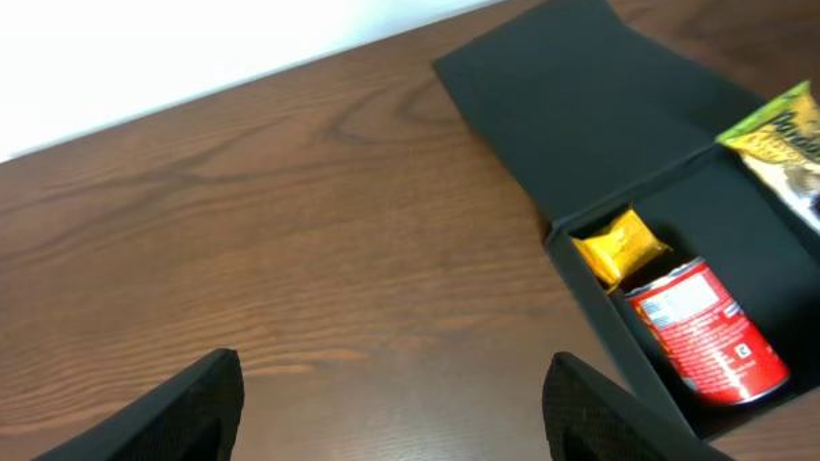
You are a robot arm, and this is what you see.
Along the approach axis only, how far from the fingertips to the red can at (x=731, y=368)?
16.9 centimeters
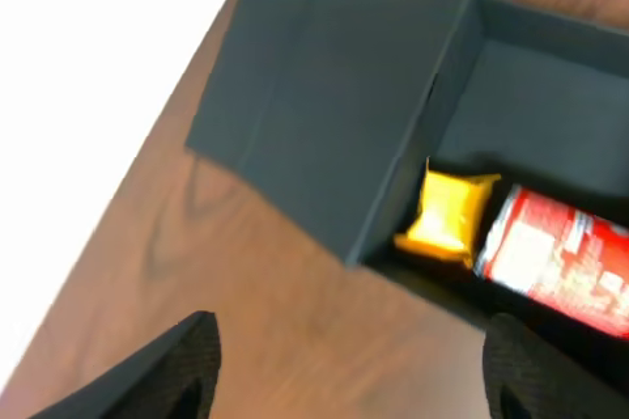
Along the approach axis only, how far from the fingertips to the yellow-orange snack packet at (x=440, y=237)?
20.0 centimeters
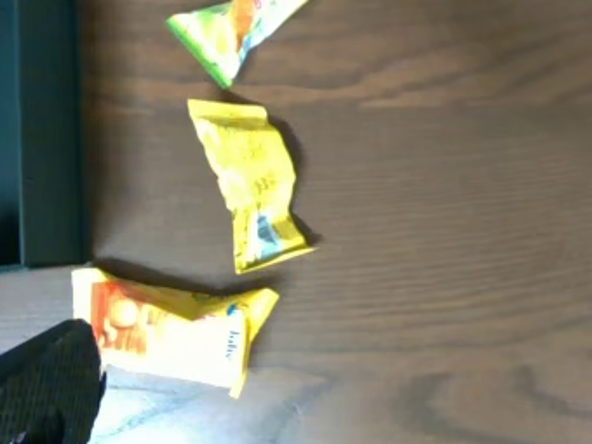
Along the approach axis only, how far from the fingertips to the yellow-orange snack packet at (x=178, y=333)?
17.9 centimeters
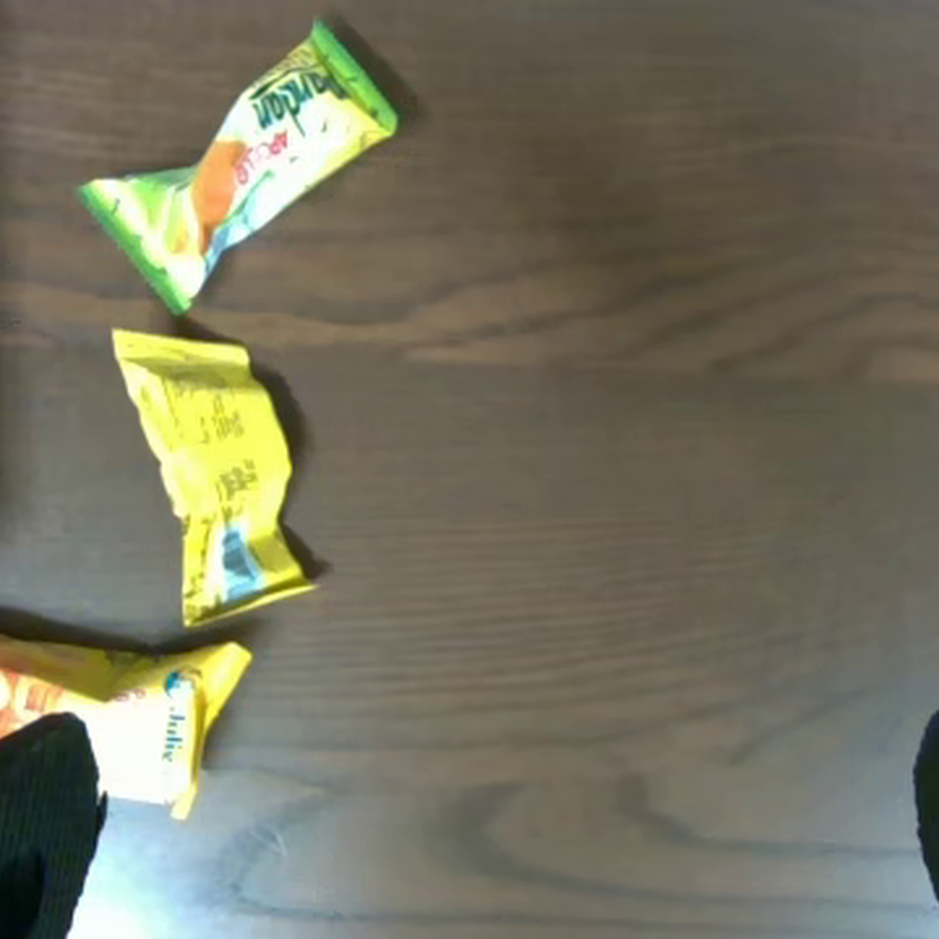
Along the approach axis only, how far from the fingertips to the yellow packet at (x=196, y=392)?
22.4 centimeters
